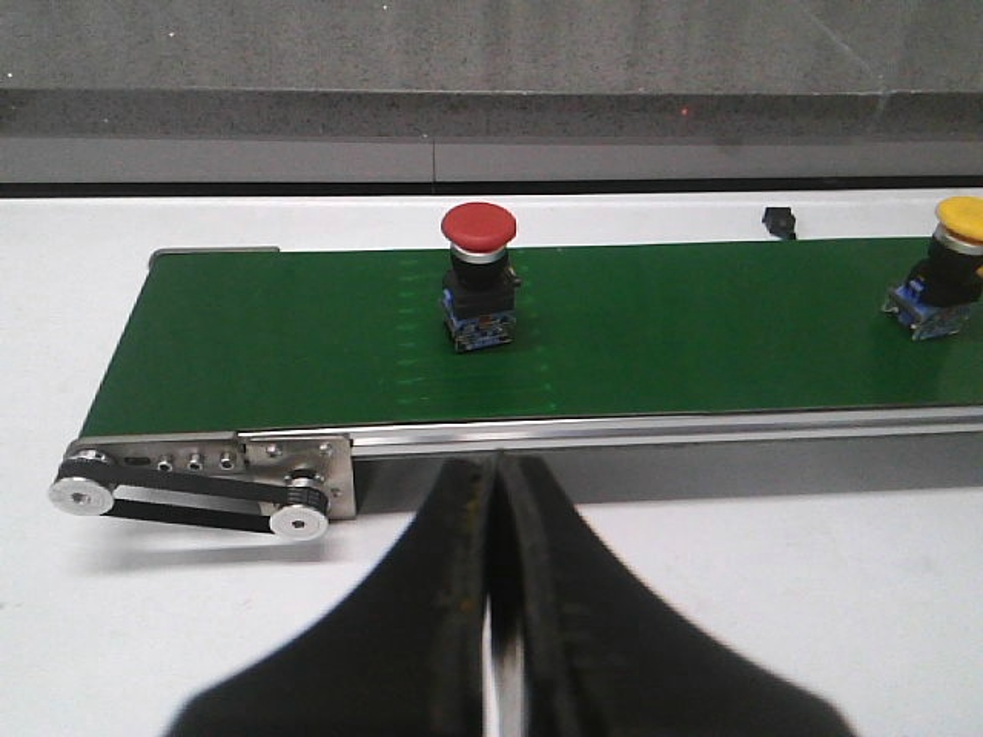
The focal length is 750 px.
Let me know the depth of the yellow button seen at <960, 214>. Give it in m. The yellow button seen at <960, 214> sits about 0.394 m away.
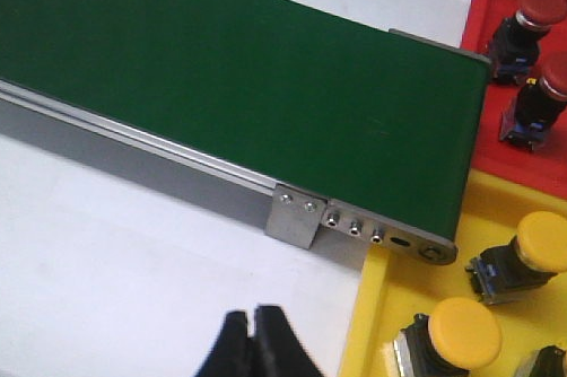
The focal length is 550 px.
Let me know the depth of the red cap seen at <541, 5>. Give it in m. The red cap seen at <541, 5> sits about 0.419 m away.
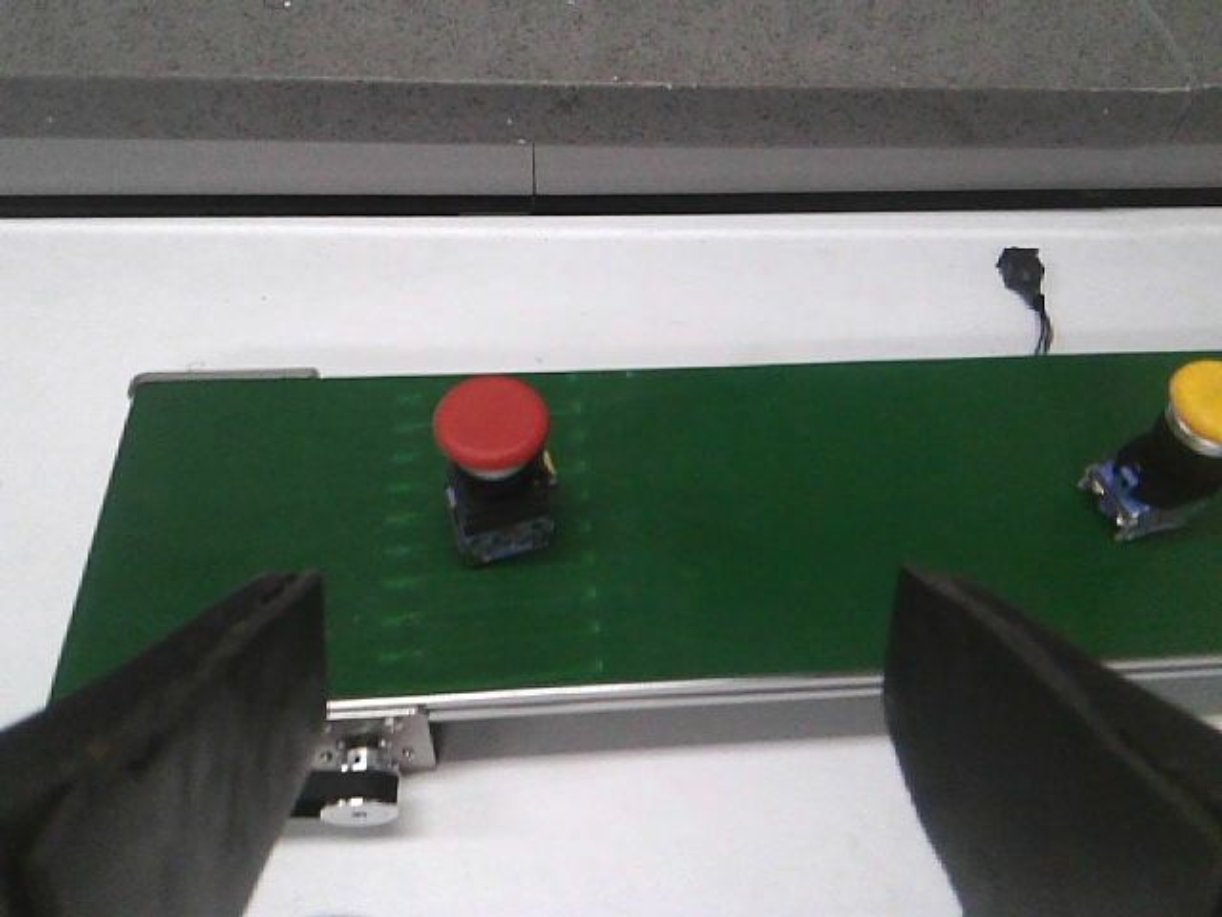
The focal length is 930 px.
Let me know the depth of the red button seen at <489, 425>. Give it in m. The red button seen at <489, 425> sits about 0.310 m away.
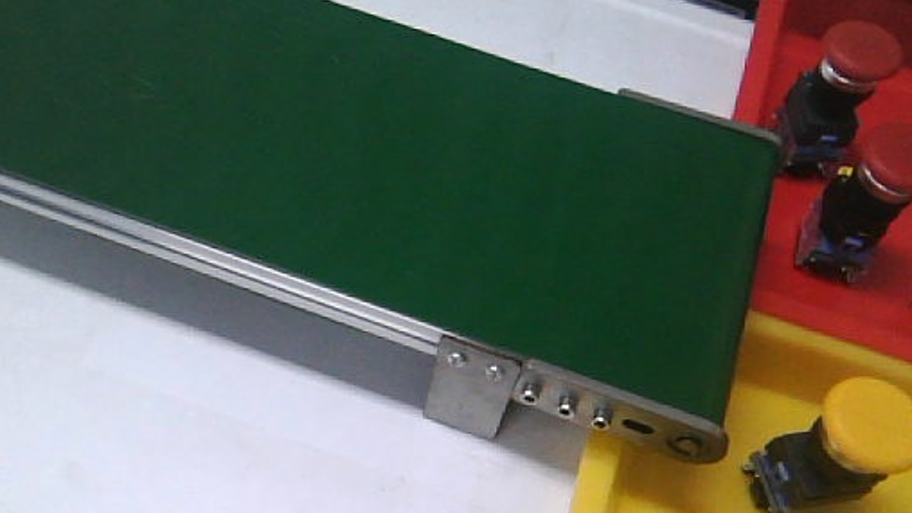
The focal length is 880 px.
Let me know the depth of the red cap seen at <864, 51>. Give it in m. The red cap seen at <864, 51> sits about 0.422 m away.
